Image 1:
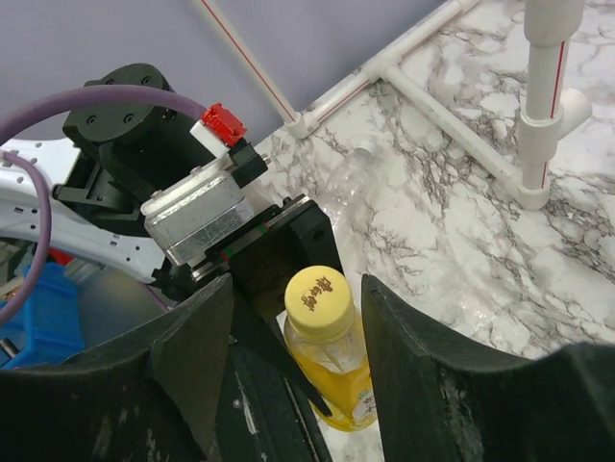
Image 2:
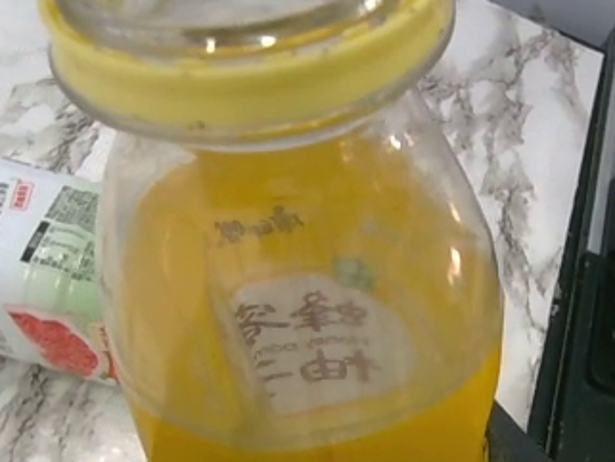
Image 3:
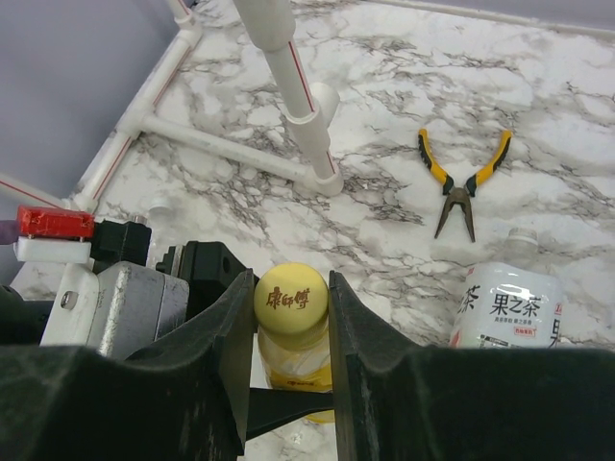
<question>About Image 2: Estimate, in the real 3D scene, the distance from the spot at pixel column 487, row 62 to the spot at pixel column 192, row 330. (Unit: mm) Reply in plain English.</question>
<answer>The spot at pixel column 487, row 62 and the spot at pixel column 192, row 330 sit about 602mm from each other.</answer>
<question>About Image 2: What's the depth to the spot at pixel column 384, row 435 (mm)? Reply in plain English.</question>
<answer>The distance between the lens and the spot at pixel column 384, row 435 is 72mm.</answer>
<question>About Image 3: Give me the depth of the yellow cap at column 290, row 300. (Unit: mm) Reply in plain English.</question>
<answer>The distance from the camera to the yellow cap at column 290, row 300 comes out to 135mm.</answer>
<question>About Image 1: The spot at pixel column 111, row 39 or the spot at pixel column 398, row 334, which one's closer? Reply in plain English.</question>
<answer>Comparing the spot at pixel column 398, row 334 and the spot at pixel column 111, row 39, the smaller distance from the camera belongs to the spot at pixel column 398, row 334.</answer>
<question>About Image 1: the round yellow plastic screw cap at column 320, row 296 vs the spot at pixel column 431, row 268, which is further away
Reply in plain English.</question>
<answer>Between the round yellow plastic screw cap at column 320, row 296 and the spot at pixel column 431, row 268, the greater distance from the camera belongs to the spot at pixel column 431, row 268.</answer>
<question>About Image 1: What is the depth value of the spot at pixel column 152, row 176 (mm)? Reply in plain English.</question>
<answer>Looking through the camera, the spot at pixel column 152, row 176 is about 227mm away.</answer>
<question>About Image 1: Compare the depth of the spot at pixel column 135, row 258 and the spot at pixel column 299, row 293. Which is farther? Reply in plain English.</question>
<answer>Depth comparison of the spot at pixel column 135, row 258 and the spot at pixel column 299, row 293: the farther is the spot at pixel column 135, row 258.</answer>
